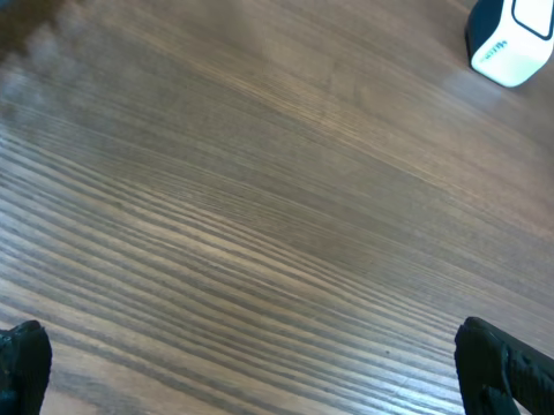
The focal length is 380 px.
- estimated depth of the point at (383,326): 285 mm
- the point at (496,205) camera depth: 407 mm
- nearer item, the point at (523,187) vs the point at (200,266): the point at (200,266)
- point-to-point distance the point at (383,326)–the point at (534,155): 356 mm
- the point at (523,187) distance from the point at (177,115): 400 mm
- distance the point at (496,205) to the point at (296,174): 241 mm
